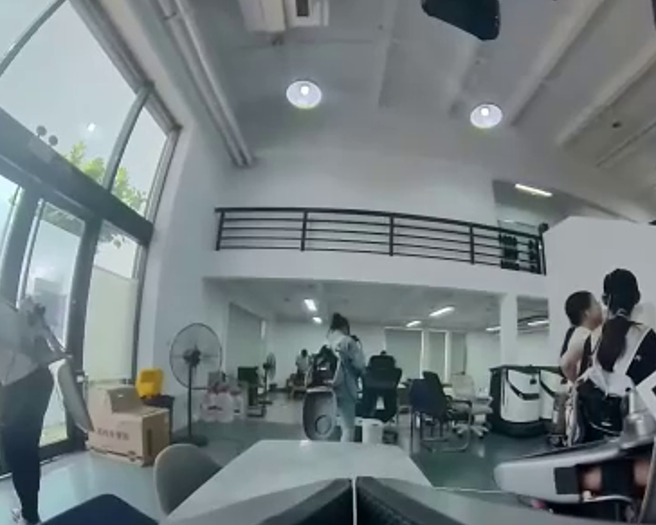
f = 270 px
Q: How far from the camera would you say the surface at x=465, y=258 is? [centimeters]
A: 452.5 cm
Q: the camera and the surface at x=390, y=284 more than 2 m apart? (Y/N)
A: Y
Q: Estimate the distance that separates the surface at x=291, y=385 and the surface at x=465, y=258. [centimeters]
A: 496.7 cm
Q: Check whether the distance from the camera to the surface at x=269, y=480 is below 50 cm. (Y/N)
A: N
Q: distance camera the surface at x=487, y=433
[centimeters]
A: 303.2 cm
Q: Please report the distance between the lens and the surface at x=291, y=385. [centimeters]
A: 631.3 cm
